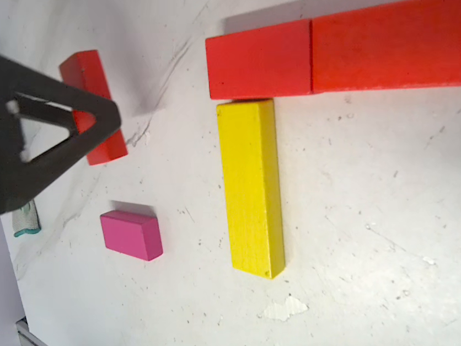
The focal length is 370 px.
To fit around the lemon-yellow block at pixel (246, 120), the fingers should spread 0.03 m.
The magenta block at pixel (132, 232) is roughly 0.03 m across.
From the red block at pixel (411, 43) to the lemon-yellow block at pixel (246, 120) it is 0.08 m.
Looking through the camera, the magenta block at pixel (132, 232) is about 0.29 m away.
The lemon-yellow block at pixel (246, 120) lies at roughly 0.19 m from the camera.
